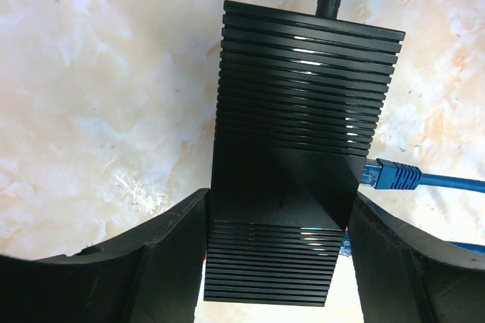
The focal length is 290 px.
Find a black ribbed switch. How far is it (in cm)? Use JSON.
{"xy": [290, 134], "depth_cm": 11.6}
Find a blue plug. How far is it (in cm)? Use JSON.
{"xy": [391, 174], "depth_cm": 13.7}
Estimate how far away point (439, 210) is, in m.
0.226
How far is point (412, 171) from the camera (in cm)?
13.9
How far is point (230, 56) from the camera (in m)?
0.103
